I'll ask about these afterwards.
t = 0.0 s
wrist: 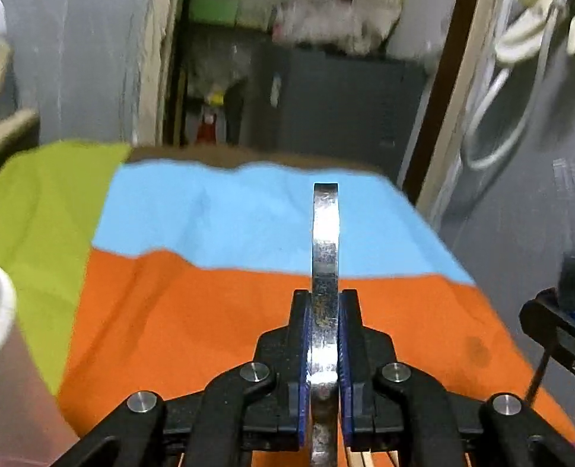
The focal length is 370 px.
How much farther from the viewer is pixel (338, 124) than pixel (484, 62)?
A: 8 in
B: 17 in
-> B
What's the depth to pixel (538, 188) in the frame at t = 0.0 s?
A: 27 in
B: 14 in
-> A
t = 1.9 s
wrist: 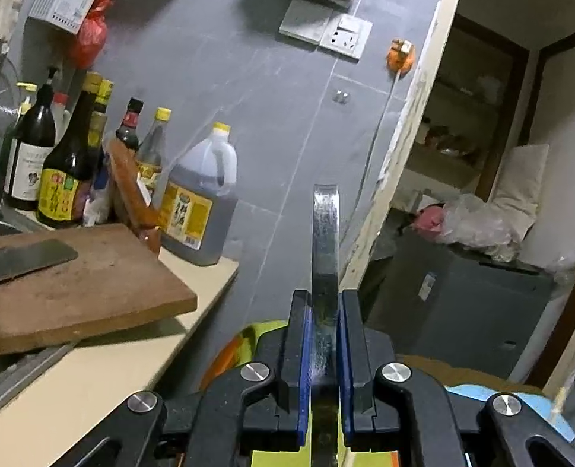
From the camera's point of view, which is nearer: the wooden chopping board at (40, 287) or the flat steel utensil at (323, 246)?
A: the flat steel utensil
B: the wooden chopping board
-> A
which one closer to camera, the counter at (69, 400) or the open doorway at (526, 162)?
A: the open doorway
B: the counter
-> B
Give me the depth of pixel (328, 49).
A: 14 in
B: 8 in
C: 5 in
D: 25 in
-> D
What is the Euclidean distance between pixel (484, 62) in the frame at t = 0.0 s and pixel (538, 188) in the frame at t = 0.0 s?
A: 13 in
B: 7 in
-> A
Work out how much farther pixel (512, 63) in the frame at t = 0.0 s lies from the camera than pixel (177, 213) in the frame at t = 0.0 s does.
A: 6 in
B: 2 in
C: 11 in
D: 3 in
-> C
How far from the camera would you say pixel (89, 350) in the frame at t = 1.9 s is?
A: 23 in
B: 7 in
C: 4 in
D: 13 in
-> D
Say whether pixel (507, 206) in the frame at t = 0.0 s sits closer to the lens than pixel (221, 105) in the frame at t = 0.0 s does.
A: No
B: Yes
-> B
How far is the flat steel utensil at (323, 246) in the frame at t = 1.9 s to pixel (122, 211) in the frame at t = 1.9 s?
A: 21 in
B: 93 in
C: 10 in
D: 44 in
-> A
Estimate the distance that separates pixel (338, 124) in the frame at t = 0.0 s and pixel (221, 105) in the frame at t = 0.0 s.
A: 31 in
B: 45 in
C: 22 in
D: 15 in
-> A
